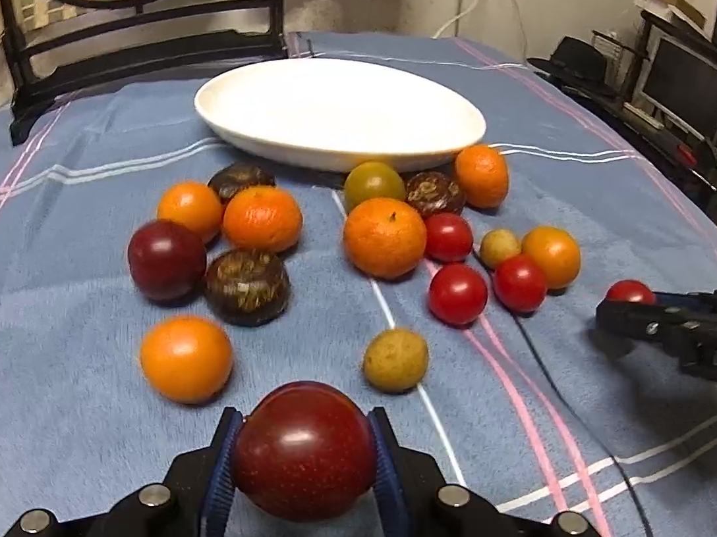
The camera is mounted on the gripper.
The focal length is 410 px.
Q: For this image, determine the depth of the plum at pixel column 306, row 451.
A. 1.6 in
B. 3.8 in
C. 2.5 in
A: B.
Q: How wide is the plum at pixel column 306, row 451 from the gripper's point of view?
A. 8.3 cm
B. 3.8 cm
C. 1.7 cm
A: B.
